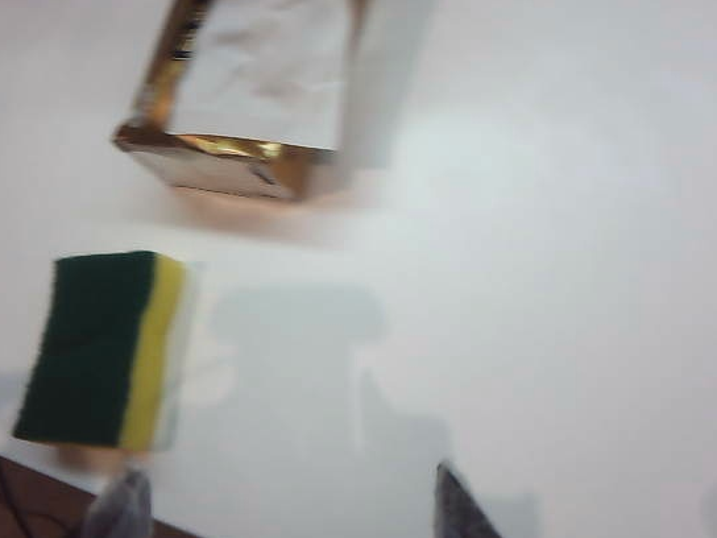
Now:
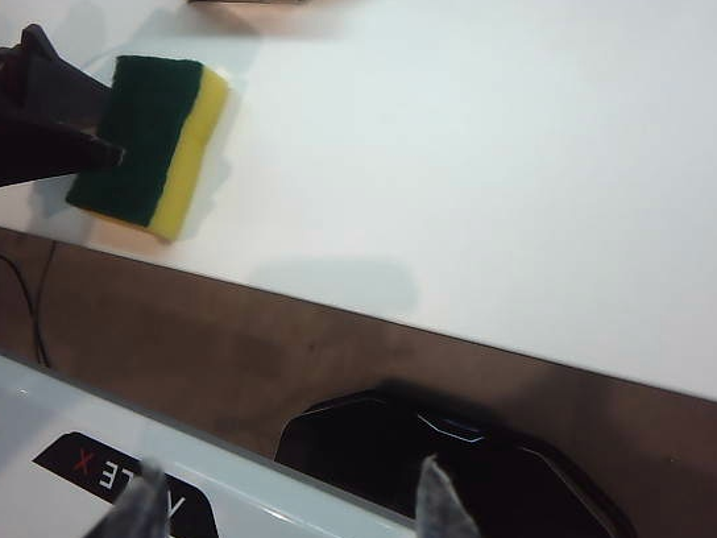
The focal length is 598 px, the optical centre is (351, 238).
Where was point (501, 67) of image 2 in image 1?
[524, 309]
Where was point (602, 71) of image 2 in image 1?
[643, 331]
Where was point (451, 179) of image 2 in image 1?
[472, 442]
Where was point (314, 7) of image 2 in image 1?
[310, 208]
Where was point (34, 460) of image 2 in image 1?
out of view
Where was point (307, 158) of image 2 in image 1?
[302, 391]
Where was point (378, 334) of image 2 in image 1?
hidden
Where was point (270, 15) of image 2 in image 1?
[261, 212]
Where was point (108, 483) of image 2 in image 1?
out of view
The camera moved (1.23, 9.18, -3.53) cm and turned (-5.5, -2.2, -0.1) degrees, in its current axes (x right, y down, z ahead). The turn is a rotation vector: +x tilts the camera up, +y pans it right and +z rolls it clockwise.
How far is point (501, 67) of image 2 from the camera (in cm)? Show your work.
Match in image 1: (524, 309)
Lens distortion: small
Without the rotation = (524, 309) rotated by (5.5, 2.2, 0.1) degrees = (548, 252)
Disparity in y = 252 − 67 = 185 px
Pixels from centre = 252 − 238 = 14 px
Depth = (focal length × move down − pixels from centre × move ahead) / disparity = (598 × 9.18 − 14 × (-3.53)) / 185 = (5489.64 − (-49.42)) / 185 = 5539.06 / 185 = 29.9 cm
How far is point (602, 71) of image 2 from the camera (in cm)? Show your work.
Match in image 1: (643, 331)
Lens distortion: small
Without the rotation = (643, 331) rotated by (5.5, 2.2, 0.1) degrees = (669, 275)
Disparity in y = 275 − 71 = 204 px
Pixels from centre = 275 − 238 = 37 px
Depth = (focal length × move down − pixels from centre × move ahead) / disparity = (598 × 9.18 − 37 × (-3.53)) / 204 = (5489.64 − (-130.61)) / 204 = 5620.25 / 204 = 27.6 cm
